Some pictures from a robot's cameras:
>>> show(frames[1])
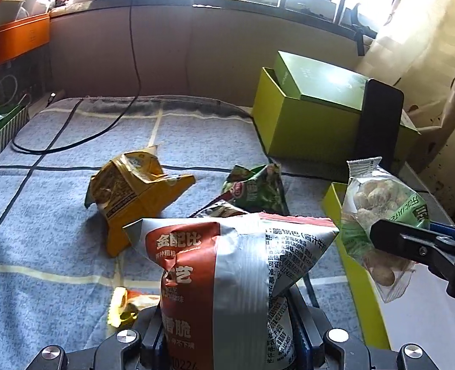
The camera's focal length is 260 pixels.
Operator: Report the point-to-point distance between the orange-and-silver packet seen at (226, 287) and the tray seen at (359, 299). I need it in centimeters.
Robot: 19.2 centimeters
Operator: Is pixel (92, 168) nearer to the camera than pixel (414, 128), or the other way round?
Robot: pixel (92, 168)
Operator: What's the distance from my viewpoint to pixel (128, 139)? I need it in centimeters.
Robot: 36.6 centimeters
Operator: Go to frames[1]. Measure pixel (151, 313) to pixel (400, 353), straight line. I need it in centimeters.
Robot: 9.1 centimeters
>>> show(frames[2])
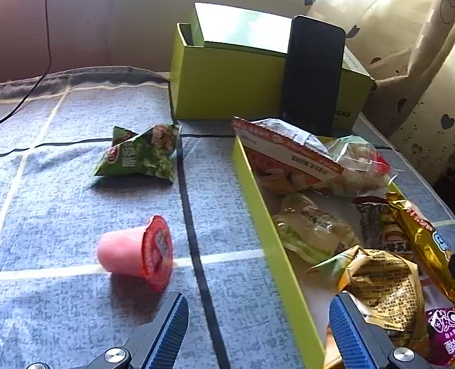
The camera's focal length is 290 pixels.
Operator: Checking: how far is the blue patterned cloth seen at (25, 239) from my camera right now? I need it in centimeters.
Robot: 18.3 centimeters
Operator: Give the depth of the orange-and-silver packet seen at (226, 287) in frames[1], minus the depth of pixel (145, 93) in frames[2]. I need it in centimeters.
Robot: -31.2 centimeters
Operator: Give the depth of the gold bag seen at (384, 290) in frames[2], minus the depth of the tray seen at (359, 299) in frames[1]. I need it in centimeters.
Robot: -6.8 centimeters
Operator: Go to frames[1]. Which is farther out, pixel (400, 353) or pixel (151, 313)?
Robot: pixel (151, 313)
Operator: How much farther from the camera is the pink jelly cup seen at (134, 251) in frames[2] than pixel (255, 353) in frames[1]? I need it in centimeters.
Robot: 8.7 centimeters
